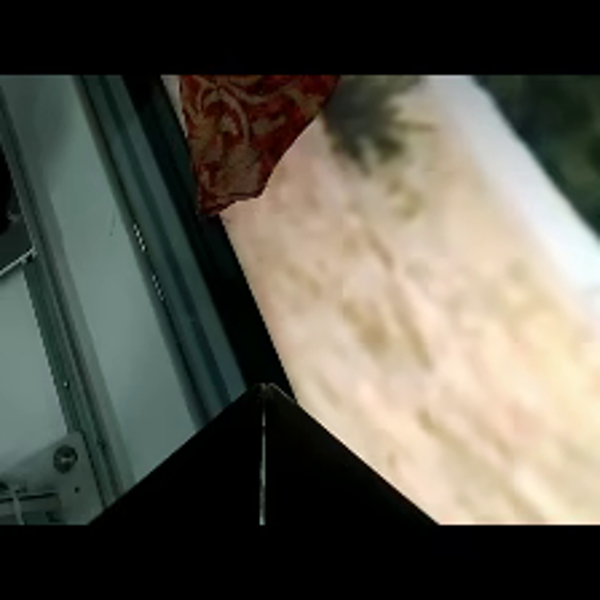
* **point (451, 435) camera range:** 14.1 inches.
* **nearer the camera, point (124, 456) or point (464, 145):** Point (464, 145).
* **camera range to point (480, 504):** 13.7 inches.
* **depth of point (38, 392):** 20.4 inches.
* **point (170, 362) z-depth:** 18.3 inches.
* **depth of point (68, 293):** 20.6 inches.
* **line length point (480, 504) to point (451, 435):** 1.6 inches.
